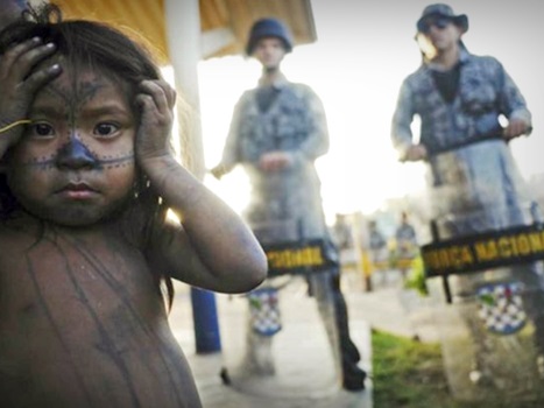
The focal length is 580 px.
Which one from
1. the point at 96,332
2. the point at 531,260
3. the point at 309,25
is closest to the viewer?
the point at 96,332

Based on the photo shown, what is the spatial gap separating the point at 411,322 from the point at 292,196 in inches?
89.9

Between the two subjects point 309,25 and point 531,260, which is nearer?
point 531,260

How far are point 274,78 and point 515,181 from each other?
201cm

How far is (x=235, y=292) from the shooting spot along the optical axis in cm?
134

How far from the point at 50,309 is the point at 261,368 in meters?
3.63

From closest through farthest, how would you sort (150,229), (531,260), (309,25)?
1. (150,229)
2. (531,260)
3. (309,25)

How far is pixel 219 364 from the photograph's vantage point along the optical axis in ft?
16.8

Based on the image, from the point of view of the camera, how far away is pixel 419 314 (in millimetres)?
6051

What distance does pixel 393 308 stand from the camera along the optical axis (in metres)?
7.10

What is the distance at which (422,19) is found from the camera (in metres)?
4.41

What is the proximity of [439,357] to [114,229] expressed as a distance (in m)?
4.24

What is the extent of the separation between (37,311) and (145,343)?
0.76 ft

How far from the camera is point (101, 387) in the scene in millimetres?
1156

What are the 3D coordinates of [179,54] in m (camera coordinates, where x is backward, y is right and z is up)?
(-5.31, -0.85, 1.38)

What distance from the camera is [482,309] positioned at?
4.07 metres

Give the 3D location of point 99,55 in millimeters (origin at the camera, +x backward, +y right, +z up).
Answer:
(-1285, -389, 335)

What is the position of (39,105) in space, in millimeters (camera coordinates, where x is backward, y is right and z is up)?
(-1190, -489, 207)

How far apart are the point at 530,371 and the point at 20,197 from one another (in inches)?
148

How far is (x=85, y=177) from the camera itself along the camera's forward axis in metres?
1.17

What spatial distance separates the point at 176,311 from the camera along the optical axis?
22.6 feet

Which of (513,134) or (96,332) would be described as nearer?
(96,332)
